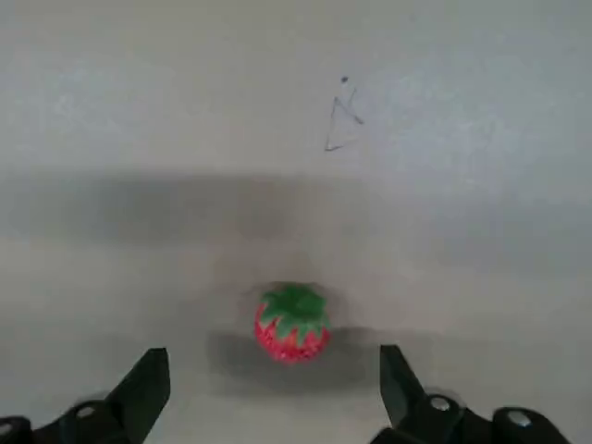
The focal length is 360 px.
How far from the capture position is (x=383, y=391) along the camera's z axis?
13.1cm

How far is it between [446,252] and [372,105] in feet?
0.234

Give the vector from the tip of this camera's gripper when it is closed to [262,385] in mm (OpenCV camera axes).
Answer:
(-8, 23, 15)

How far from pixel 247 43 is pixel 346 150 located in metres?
0.060

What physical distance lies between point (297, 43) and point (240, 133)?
0.142ft

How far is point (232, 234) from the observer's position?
160mm

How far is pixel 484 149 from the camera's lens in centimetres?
15.0

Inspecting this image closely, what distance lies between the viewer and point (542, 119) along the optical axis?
0.485 ft

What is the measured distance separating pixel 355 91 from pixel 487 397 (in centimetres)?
15.3

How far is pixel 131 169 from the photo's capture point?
157mm

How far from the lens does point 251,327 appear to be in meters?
0.166

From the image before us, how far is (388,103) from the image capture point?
0.149 meters

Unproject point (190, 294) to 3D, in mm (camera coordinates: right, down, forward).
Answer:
(-49, 33, 165)

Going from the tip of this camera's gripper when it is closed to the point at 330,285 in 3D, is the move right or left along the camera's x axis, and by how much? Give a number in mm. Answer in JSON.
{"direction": "right", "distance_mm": 24}

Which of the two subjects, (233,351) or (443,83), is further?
(233,351)

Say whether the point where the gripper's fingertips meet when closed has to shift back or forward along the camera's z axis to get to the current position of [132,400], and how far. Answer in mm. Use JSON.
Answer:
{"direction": "back", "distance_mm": 47}

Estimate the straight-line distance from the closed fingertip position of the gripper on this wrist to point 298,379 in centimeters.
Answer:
2.6

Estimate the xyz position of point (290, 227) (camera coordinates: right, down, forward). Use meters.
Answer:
(-0.003, 0.002, 0.158)

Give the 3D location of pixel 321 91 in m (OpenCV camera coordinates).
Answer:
(0.010, -0.055, 0.149)

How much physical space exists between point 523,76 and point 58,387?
25.4 centimetres

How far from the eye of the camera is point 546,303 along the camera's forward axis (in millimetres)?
160

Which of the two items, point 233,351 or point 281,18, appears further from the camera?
point 233,351

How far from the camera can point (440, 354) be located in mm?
165

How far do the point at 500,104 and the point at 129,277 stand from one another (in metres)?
0.179
